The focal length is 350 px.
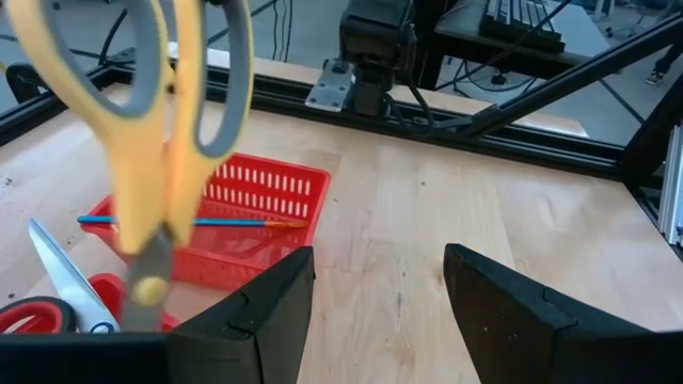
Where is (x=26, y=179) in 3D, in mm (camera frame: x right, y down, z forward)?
(-306, -15, 329)

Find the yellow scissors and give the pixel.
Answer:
(171, 117)

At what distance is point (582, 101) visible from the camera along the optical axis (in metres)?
2.771

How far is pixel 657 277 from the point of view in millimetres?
334

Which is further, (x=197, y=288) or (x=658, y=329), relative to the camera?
(x=658, y=329)

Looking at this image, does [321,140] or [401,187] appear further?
[321,140]

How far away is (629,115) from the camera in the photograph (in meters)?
2.679

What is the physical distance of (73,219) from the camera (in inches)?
11.85

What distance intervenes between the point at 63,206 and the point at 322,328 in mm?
262

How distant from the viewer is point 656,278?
333 millimetres

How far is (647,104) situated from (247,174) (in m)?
3.653

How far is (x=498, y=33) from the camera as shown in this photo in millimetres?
658

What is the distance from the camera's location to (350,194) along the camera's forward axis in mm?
371

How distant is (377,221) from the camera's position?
0.346 m

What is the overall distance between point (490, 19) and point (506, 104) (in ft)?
1.063

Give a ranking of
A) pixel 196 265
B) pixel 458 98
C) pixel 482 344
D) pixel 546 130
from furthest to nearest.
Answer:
pixel 458 98 > pixel 546 130 > pixel 196 265 > pixel 482 344

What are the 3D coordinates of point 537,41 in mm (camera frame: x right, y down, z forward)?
(358, -286, 634)

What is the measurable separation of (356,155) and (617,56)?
0.304 m
